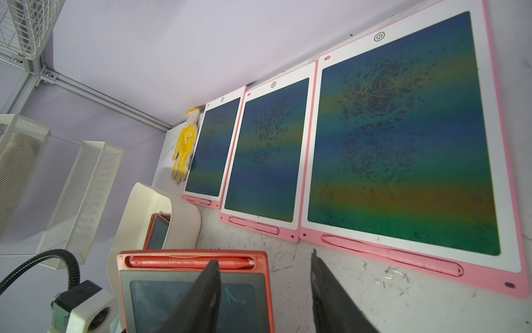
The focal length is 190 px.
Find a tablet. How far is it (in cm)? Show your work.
Pixel: (219, 121)
Edges: (200, 204), (224, 95)
Size in the image = √((224 - 200)² + (204 - 95)²) = 112 px
True size ≈ 28.7 cm
Depth = focal length · true size / size in the image = 190 · 28.7 / 112 = 48.7 cm
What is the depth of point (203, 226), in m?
0.427
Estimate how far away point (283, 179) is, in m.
0.306
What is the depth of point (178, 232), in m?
0.382
